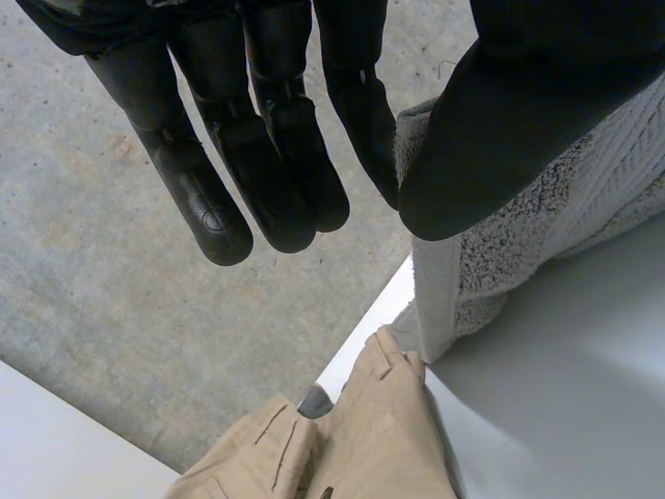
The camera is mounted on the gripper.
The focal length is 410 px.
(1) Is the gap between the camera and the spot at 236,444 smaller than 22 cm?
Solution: no
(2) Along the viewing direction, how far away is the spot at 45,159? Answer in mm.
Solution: Roughly 538 mm from the viewpoint.
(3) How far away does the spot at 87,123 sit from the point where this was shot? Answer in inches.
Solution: Somewhere near 21.4 in.
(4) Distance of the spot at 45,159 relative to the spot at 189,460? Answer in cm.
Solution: ~45.8 cm
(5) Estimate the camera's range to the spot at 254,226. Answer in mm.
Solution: Its depth is about 580 mm.
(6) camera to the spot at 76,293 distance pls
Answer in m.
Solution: Roughly 0.550 m from the viewpoint.
